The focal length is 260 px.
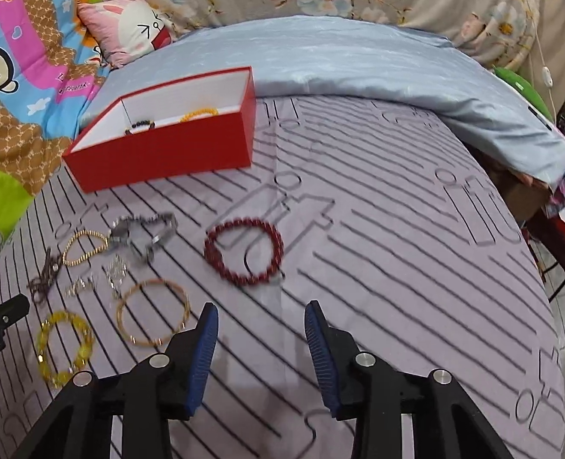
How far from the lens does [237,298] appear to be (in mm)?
179

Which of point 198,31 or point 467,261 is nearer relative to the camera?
point 467,261

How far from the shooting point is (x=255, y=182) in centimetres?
25.4

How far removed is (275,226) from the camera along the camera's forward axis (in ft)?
0.703

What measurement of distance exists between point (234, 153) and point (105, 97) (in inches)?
17.88

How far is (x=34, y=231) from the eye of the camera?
238 millimetres

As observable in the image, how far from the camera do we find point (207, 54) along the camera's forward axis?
565mm

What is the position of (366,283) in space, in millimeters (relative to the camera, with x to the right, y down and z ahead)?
(60, 37, 179)

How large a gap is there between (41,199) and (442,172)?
21.73 inches

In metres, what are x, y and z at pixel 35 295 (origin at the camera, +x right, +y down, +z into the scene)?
(-0.251, 0.064, 0.176)

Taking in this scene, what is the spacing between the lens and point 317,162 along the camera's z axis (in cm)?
27.1

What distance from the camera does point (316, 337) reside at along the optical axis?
0.098 metres

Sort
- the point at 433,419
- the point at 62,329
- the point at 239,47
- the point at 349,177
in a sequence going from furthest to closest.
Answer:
the point at 239,47 > the point at 349,177 > the point at 62,329 > the point at 433,419

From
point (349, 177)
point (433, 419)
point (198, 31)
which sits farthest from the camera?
point (198, 31)

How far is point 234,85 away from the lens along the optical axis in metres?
0.360

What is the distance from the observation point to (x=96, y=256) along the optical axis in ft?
0.685

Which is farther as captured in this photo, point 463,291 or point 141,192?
point 141,192

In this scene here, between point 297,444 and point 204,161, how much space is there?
10.18 inches

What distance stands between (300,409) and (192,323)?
0.092 meters

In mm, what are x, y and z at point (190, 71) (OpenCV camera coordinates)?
(-183, -333, 458)

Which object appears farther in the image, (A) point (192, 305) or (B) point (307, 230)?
(B) point (307, 230)

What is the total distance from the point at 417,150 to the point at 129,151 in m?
0.327

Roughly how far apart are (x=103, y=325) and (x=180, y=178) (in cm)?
17.1
